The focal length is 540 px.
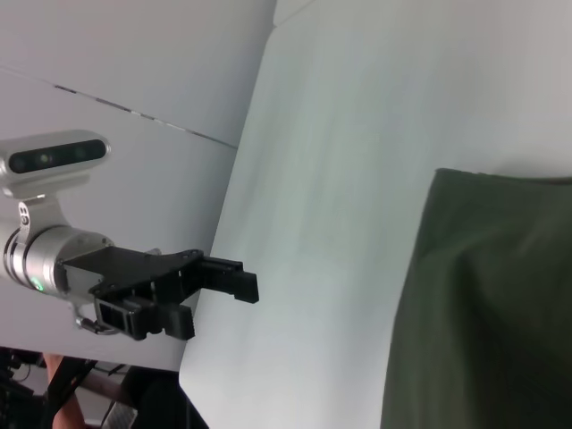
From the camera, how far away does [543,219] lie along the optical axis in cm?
30.9

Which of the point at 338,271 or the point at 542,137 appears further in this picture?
the point at 338,271

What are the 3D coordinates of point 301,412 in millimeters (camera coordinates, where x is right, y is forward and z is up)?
(10, 524, -188)

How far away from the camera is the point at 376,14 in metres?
0.603

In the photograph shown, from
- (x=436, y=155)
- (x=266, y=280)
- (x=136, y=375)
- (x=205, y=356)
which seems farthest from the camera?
(x=136, y=375)

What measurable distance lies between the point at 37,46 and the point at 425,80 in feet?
2.150

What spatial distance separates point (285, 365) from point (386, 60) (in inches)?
13.21

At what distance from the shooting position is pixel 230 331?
747mm

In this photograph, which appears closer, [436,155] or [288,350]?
[436,155]

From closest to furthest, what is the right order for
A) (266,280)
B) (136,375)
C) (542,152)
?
(542,152), (266,280), (136,375)

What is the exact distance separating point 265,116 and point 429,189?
47.6 cm

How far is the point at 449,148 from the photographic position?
0.432 meters

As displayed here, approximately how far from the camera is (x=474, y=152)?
1.328 feet

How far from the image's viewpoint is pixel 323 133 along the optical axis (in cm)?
64.8

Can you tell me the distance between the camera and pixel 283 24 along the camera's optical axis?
0.887 m

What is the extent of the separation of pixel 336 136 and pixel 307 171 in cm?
6.3

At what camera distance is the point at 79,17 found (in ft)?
2.885

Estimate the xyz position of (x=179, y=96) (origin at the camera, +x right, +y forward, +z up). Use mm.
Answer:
(-198, 958, 214)

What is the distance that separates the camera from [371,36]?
1.979ft

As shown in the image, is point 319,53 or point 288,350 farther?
point 319,53

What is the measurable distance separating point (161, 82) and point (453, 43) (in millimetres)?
607

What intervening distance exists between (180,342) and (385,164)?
62.3cm

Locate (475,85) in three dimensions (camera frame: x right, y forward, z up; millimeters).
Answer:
(143, 424, 102)
